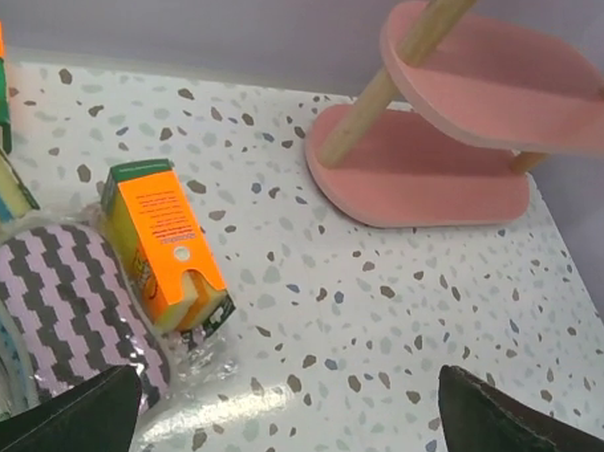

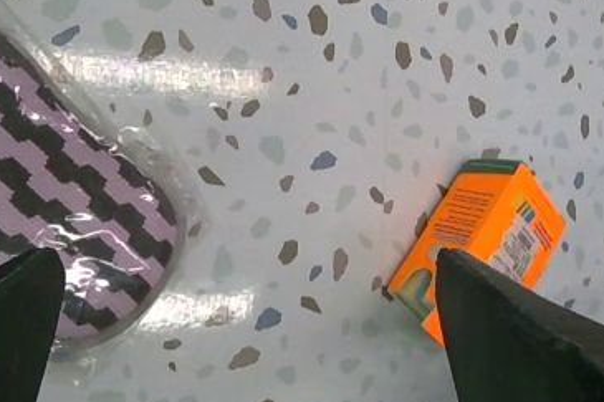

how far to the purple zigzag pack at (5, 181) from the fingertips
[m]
0.156
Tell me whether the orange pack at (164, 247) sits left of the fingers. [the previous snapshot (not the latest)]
yes
